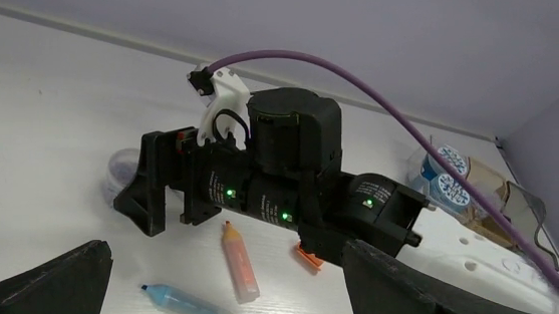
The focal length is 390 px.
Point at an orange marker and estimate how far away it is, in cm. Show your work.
Position in the image: (240, 262)
Opposite edges: (226, 221), (249, 301)
Size in pixels = sqrt((249 - 226)^2 + (301 - 221)^2) = 83 px
True size ≈ 10.2 cm
Depth = focal length * true size / size in pixels = 390 * 10.2 / 83 = 47.9 cm
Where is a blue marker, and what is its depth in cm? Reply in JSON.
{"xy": [186, 305], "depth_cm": 40.8}
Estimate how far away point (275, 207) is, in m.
0.330
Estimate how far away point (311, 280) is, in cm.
49.6
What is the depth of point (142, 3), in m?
0.599
